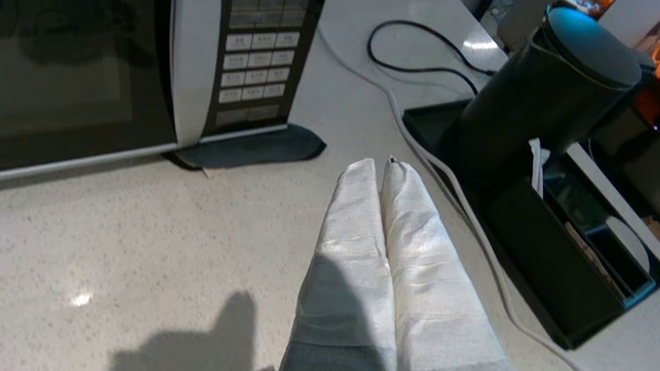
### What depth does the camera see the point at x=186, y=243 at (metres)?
Estimated at 0.41 metres.

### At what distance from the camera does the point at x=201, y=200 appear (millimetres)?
Roughly 438 millimetres from the viewpoint.

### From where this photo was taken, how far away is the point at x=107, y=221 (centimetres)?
The camera is 40 centimetres from the point at x=107, y=221.

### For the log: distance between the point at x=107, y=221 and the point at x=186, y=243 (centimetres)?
7 centimetres

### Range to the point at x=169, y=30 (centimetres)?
Close to 32 centimetres.

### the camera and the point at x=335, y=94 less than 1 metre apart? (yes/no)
yes

